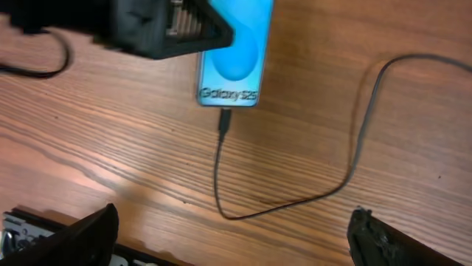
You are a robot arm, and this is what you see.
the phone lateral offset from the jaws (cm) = left: 0.3
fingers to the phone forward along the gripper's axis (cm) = 17.0
